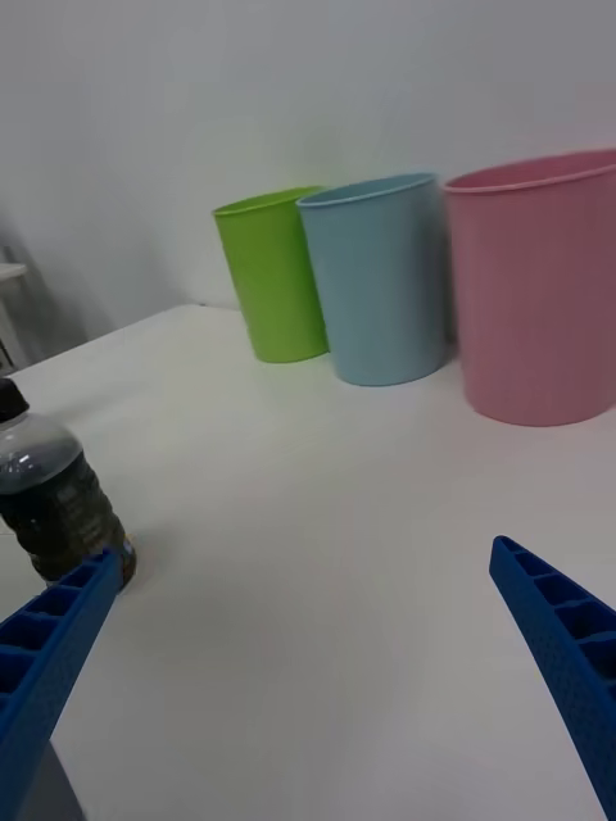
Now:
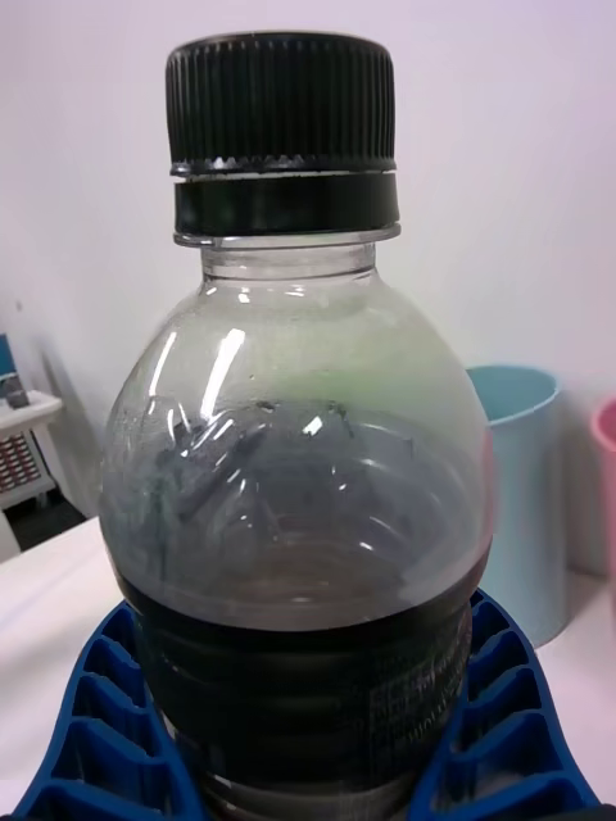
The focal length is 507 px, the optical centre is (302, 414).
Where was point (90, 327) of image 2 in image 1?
[50, 190]
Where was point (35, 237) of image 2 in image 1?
out of view
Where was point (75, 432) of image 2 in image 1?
[37, 310]
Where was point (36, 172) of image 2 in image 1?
out of view
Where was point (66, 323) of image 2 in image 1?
[23, 189]
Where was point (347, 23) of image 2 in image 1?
out of view
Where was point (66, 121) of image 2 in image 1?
out of view
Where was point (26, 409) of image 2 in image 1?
out of view
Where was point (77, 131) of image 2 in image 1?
out of view
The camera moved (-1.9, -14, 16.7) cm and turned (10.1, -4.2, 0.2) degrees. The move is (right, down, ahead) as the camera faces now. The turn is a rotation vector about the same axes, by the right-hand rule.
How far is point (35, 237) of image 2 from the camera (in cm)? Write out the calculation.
Same point in image 1: out of view, so can't triangulate
Depth by eye ≈ 159.2 cm
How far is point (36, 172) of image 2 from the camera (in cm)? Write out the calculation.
Same point in image 1: out of view, so can't triangulate
Depth by eye ≈ 134.2 cm
